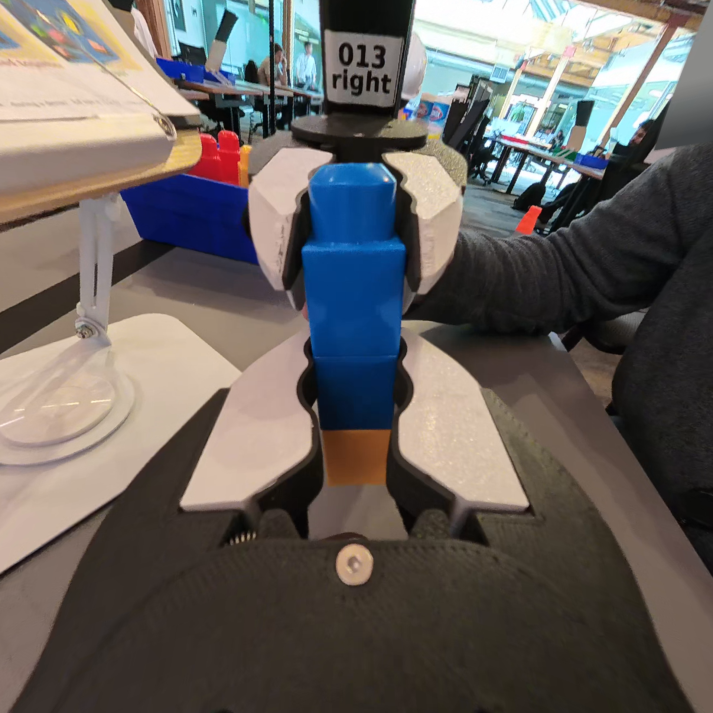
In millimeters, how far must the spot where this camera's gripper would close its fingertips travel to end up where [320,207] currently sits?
66

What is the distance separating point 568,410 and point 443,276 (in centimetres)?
20.0

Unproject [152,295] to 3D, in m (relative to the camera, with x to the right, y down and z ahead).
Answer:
(-0.232, -0.069, 0.340)

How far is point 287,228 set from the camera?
0.291ft

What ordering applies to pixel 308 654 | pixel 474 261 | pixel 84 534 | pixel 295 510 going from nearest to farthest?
1. pixel 308 654
2. pixel 295 510
3. pixel 84 534
4. pixel 474 261

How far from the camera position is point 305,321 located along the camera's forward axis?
35.5 cm

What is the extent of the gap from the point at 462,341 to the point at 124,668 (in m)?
0.386

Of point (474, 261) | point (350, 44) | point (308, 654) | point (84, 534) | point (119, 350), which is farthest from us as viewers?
point (474, 261)

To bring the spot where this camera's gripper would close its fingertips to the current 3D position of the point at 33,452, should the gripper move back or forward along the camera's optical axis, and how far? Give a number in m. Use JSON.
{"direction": "forward", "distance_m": 0.047}

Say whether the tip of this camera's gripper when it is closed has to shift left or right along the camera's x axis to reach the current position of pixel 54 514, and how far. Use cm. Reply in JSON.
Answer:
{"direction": "left", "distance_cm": 17.4}

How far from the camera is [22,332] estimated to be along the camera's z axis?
0.884 ft

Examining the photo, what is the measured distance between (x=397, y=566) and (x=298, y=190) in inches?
4.27

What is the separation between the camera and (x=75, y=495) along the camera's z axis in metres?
0.180

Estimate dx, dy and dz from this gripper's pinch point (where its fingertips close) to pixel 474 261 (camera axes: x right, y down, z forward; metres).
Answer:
(0.121, -0.087, 0.164)

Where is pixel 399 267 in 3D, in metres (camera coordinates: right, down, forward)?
(0.013, -0.027, 0.091)

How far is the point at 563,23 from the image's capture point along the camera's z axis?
4863 mm

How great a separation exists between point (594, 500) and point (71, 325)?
1.614 ft

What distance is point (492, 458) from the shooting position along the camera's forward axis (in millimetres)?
71

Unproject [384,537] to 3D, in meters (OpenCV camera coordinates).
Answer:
(0.019, 0.119, 0.198)

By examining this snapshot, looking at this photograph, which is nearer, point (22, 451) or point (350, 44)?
point (350, 44)

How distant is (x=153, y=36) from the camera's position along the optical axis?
286.5 cm

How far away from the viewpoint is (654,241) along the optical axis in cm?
30.3

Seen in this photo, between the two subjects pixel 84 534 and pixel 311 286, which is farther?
pixel 84 534

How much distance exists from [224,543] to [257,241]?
0.081m

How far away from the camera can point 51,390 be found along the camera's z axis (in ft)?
0.719

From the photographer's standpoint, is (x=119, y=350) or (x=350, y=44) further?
(x=119, y=350)

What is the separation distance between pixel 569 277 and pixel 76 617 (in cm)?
45.4
